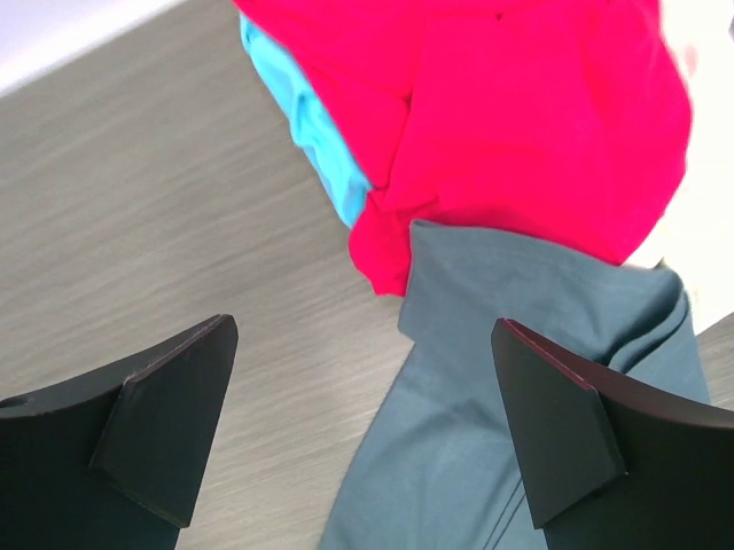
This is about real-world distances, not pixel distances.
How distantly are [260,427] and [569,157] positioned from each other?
12.66 inches

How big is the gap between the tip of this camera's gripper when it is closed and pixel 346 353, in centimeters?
23.7

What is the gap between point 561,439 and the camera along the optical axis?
0.098 metres

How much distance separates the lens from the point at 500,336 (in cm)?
14.4

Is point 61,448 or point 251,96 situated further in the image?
point 251,96

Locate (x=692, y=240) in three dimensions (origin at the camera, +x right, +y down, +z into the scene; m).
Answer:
(0.203, -0.022, 0.279)

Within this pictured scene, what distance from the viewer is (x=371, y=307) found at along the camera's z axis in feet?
1.239

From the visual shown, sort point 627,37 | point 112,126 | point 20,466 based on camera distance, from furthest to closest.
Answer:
1. point 112,126
2. point 627,37
3. point 20,466

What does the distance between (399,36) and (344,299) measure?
0.207 m

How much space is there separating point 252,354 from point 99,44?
32.5cm

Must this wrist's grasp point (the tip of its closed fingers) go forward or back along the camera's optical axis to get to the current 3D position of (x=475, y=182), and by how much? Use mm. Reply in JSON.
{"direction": "forward", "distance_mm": 122}

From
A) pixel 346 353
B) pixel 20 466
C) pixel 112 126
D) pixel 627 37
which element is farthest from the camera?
pixel 112 126

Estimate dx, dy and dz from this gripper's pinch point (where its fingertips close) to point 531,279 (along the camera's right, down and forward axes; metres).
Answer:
(0.102, -0.015, 0.124)

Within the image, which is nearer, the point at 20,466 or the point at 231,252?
the point at 20,466

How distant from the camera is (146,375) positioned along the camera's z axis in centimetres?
9.3

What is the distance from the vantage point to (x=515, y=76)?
247 millimetres

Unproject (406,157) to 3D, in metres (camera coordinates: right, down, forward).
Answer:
(0.023, -0.071, 0.271)

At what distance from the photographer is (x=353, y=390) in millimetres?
380

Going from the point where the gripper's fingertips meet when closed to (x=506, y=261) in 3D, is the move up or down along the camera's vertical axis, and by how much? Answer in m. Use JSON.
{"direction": "up", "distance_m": 0.025}

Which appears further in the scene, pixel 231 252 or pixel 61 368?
pixel 61 368

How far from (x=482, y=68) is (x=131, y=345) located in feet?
1.223

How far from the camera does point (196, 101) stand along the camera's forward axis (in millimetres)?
401

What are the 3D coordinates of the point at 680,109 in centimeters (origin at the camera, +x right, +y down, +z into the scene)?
(18.5, -9.8, 26.4)

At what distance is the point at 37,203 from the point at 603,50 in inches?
19.21

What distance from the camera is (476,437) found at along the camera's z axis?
0.364 meters

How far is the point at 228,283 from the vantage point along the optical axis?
0.397 m

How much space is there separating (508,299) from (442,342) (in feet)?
0.185
